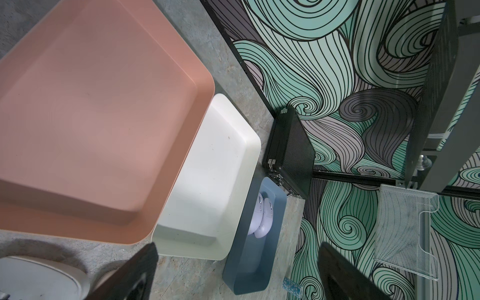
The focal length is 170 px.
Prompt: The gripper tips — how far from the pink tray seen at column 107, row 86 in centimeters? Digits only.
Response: 24.4

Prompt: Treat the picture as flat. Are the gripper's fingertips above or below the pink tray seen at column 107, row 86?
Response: below

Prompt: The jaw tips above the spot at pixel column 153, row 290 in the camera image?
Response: yes

